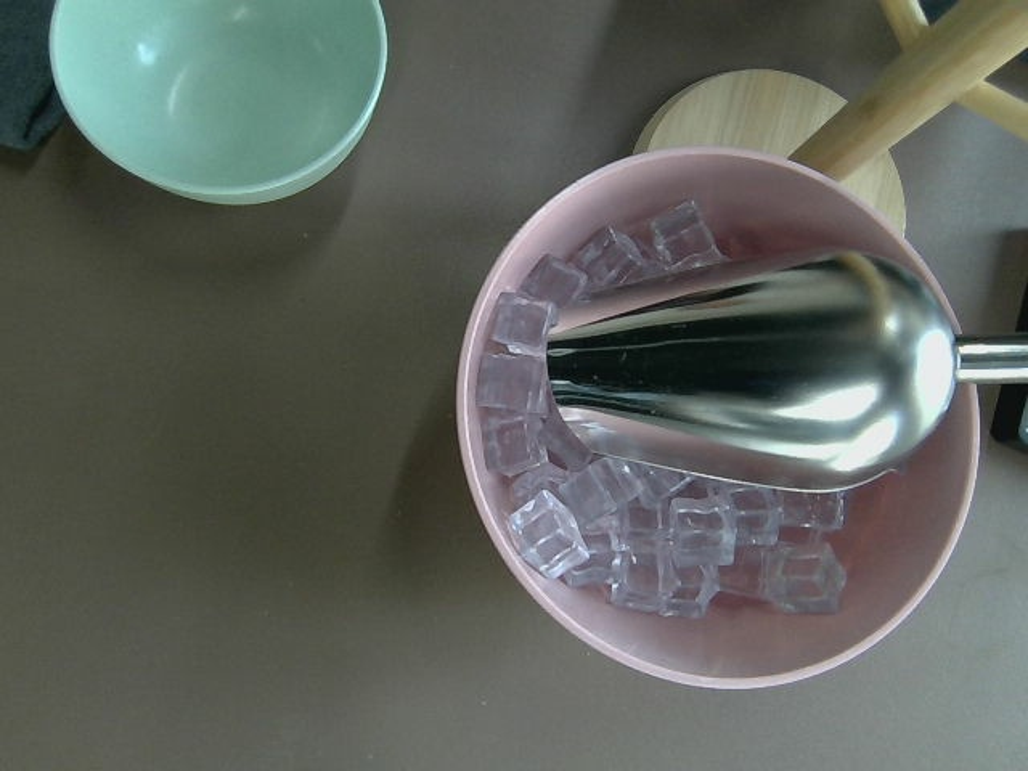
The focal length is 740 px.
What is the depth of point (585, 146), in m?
0.383
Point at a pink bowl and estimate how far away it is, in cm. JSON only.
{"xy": [765, 204], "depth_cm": 31.1}
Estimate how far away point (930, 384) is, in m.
0.259
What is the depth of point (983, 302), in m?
0.400
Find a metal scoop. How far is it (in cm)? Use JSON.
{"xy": [800, 370], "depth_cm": 26.0}
